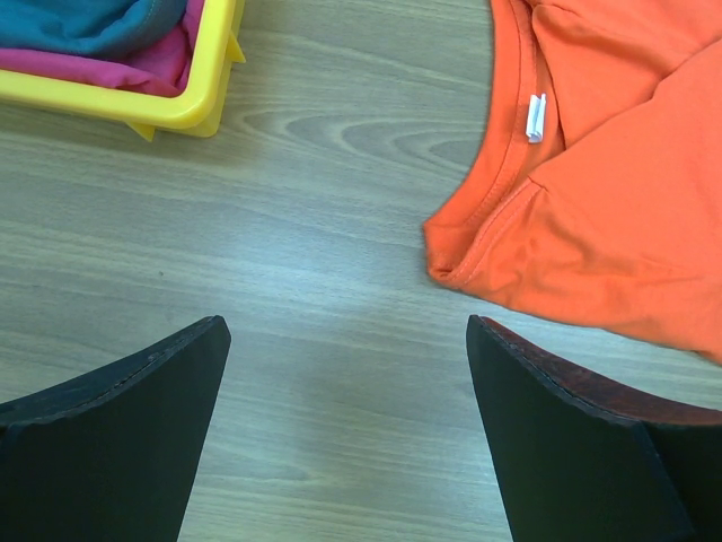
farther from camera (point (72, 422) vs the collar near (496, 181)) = collar near (496, 181)
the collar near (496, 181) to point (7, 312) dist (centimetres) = 31
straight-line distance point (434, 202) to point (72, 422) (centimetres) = 24
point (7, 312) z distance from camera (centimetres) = 27
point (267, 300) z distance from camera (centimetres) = 27
